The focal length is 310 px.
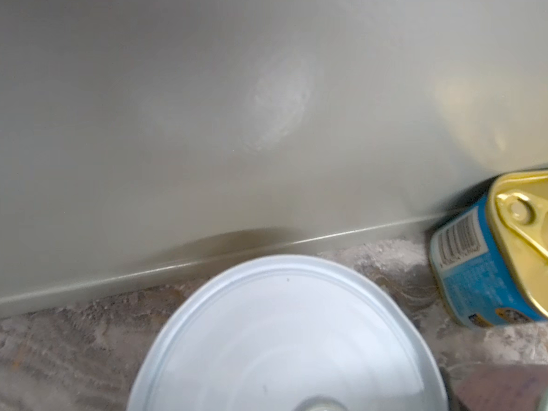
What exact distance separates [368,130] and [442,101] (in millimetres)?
17

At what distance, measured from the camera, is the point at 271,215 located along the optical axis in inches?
4.12

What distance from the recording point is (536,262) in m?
0.107

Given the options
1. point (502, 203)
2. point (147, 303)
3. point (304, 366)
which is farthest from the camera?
point (147, 303)

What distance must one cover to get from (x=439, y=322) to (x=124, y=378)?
140mm

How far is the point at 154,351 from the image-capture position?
0.248 feet

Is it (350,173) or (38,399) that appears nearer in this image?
(350,173)

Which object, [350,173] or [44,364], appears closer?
[350,173]

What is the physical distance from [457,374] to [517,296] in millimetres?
50

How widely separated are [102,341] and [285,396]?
3.67 inches

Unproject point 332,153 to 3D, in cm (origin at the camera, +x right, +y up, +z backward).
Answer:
(1.5, 1.2, -7.9)

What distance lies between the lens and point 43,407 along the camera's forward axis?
12.1cm

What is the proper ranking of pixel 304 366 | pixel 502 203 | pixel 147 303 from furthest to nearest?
pixel 147 303, pixel 502 203, pixel 304 366

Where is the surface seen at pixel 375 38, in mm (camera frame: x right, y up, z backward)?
(17, 26, -51)

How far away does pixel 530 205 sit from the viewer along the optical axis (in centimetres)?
11.5

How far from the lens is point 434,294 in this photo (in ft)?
0.488

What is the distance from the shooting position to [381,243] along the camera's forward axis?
6.22 inches

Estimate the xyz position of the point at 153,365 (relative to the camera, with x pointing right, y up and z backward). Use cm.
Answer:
(-2.8, -3.5, -7.4)

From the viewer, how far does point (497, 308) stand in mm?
117

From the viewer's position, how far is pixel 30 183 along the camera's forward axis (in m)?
0.065

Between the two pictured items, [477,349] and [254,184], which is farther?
[477,349]

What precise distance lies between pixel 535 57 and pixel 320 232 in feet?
0.284
